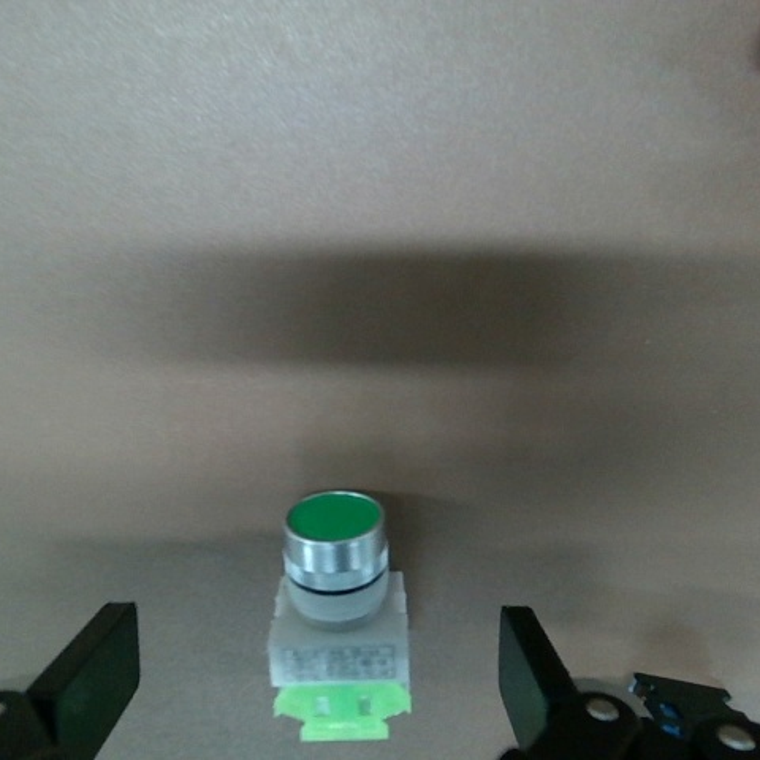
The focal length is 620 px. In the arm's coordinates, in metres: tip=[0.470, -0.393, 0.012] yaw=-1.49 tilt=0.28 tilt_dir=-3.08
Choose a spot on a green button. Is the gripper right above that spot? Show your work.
Green button: pixel (334, 610)
Spot straight below the gripper: (321, 618)
Gap right in the picture ≈ 0.003 m
Gap up in the picture ≈ 0.004 m
Picture right, in the arm's axes = (cos(yaw), sin(yaw)) = (cos(-1.49), sin(-1.49)) = (0.081, -0.997)
Picture up, in the arm's axes = (-sin(yaw), cos(yaw)) = (0.997, 0.081)
Move = gap right × picture right + gap up × picture up = 0.003 × (0.081, -0.997) + 0.004 × (0.997, 0.081) = (0.004, -0.003) m
Target = tip + move = (0.470, -0.393) + (0.004, -0.003) = (0.474, -0.396) m
Length of the move = √(0.004² + (-0.003)²) = 0.005 m
Lined up (within 0.02 m)? 0.005 < 0.02, so yes
